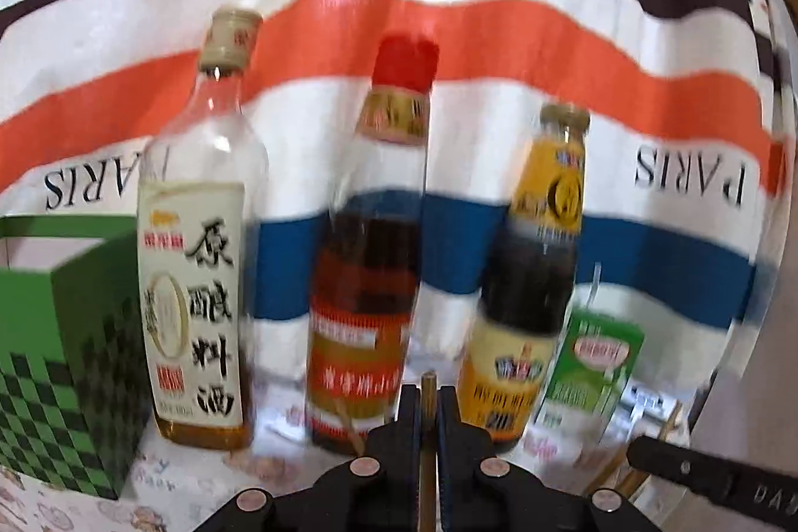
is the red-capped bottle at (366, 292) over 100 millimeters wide nope
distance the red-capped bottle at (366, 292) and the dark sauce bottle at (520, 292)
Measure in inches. 3.6 inches
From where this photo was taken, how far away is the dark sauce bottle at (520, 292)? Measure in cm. 21.4 centimeters
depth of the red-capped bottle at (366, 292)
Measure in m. 0.191 meters
